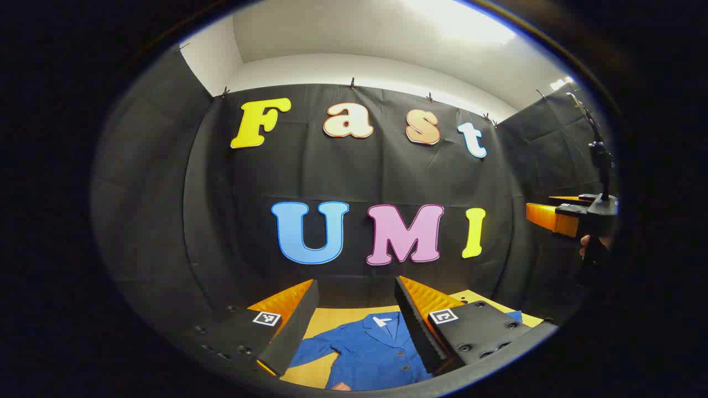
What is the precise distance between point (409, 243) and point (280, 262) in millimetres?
592

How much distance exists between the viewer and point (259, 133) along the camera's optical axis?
720 millimetres

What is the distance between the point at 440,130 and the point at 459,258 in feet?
2.517

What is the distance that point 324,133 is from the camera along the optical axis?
0.738 meters

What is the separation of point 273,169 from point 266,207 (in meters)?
0.193

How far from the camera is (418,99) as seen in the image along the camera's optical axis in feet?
2.531

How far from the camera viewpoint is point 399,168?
74.5cm

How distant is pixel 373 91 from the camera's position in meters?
0.762

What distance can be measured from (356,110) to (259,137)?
493 millimetres

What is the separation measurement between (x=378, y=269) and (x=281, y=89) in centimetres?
117.2

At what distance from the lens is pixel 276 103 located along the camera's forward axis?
2.363ft

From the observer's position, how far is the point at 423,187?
75.0 centimetres

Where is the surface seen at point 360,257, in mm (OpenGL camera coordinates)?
(32, -264, -731)

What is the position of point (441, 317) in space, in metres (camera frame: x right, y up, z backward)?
(0.042, -0.062, -0.060)

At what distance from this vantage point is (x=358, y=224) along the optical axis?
733 millimetres

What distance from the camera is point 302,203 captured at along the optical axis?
72.1cm

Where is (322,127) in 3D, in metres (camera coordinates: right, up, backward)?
(-0.141, 0.393, -0.735)

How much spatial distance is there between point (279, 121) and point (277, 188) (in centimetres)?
38.1
